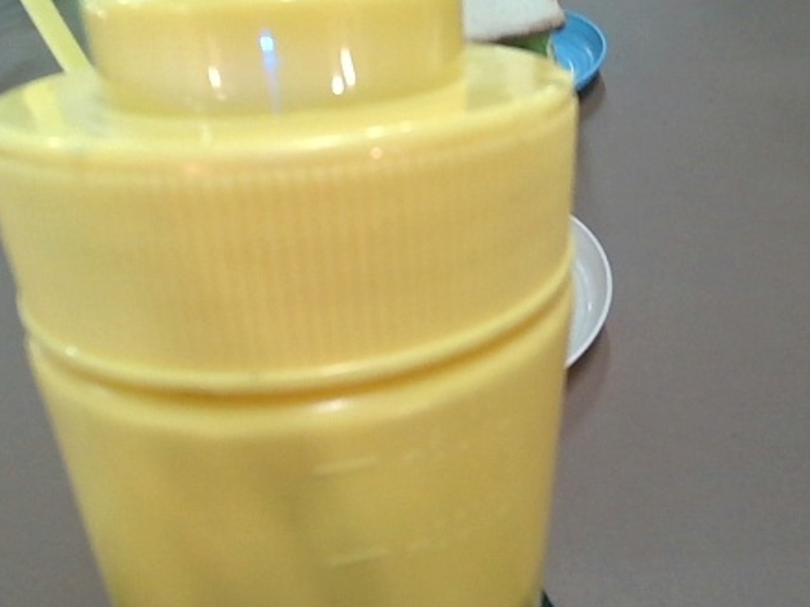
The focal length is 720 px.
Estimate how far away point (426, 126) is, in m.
0.067
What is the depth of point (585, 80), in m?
0.621
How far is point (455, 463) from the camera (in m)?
0.079
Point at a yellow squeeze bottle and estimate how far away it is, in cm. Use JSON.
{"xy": [283, 221], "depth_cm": 6.4}
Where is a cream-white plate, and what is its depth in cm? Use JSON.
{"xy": [590, 265], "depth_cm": 46.9}
